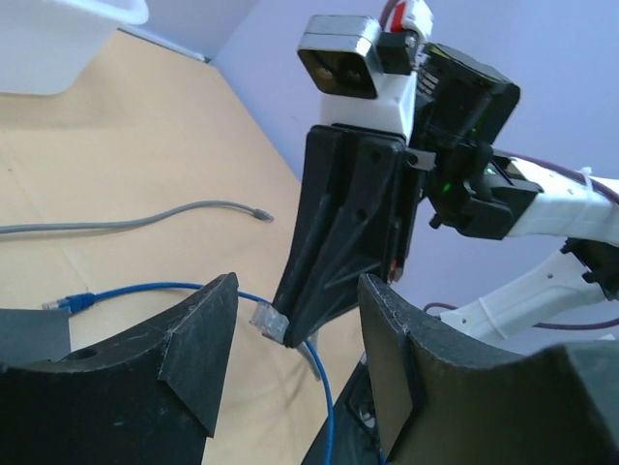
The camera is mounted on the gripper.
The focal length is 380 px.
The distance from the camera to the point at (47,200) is 35.6 cm.
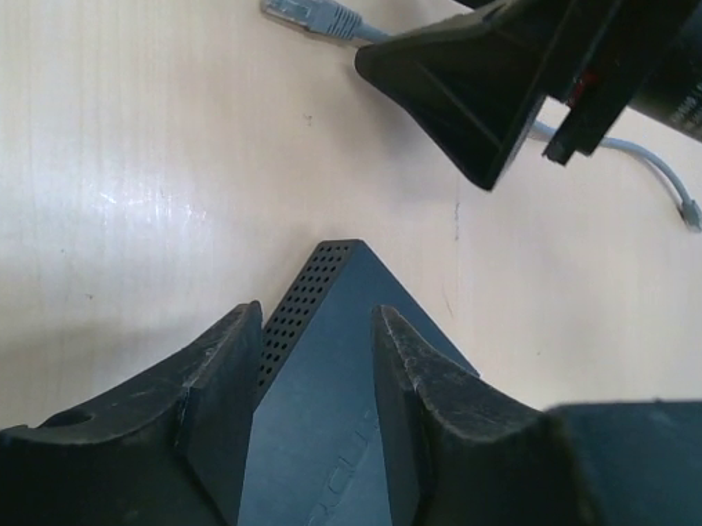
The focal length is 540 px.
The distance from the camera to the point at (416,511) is 7.3 cm.
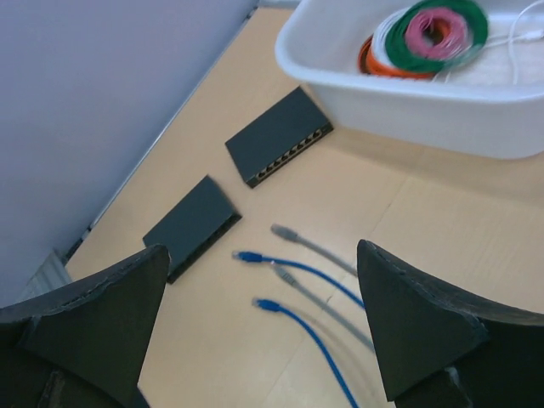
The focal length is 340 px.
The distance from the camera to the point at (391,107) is 36.5 cm.
